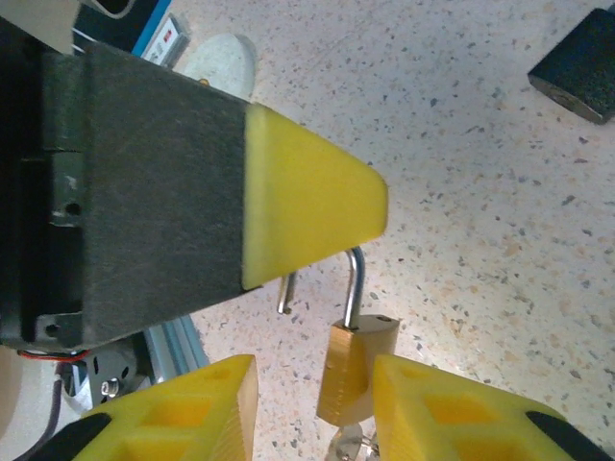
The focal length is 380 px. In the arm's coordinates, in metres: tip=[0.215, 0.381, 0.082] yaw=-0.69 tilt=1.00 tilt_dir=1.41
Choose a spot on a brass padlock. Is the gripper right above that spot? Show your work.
Brass padlock: at (354, 370)
Spot straight below the gripper: (314, 374)
Error right in the image: about 0.011 m
Error up in the image: about 0.000 m
Image right, in the arm's axes = (cos(yaw), sin(yaw)) = (cos(-0.69), sin(-0.69)) = (0.771, -0.637)
Image up, in the arm's axes = (-sin(yaw), cos(yaw)) = (0.637, 0.771)
Move = error right * image right + error up * image up = 0.011 * (0.771, -0.637) + 0.000 * (0.637, 0.771) = (0.008, -0.007) m
Goal = tip + move = (0.215, 0.381) + (0.008, -0.007) = (0.223, 0.374) m
Length of the move = sqrt(0.008^2 + (-0.007)^2) = 0.011 m
Lined up (within 0.02 m)? 0.011 < 0.02, so yes
